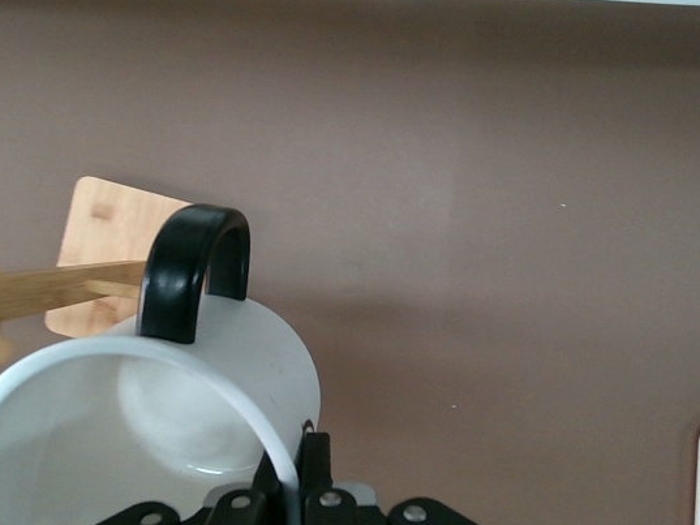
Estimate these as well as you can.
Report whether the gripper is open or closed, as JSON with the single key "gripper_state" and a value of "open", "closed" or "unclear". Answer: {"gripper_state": "unclear"}
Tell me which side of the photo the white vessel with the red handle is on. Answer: The white vessel is on the left side, but its handle is black, not red.
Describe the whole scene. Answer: A white cup-like vessel with a black handle lies tilted in the lower left, with its open mouth facing the camera and black gripper parts at its rim. Behind it are a light wooden board with rounded corners and a wooden bar coming in from the left edge. The rest of the view is mostly a plain brownish surface with a few tiny pale specks.
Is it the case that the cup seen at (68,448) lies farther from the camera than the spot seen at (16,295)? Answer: No
